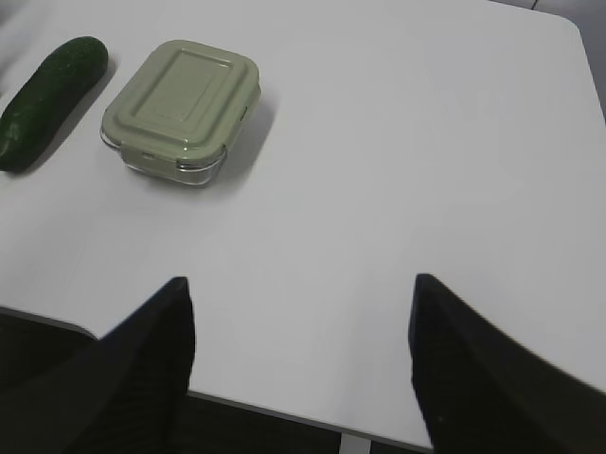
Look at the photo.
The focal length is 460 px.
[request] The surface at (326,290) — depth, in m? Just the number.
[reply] 0.373
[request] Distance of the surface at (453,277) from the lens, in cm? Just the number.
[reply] 39.4
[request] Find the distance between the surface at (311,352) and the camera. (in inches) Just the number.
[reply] 13.5
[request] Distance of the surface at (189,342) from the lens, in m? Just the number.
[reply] 0.112
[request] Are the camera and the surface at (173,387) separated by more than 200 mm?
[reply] nope
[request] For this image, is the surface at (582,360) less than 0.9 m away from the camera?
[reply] yep
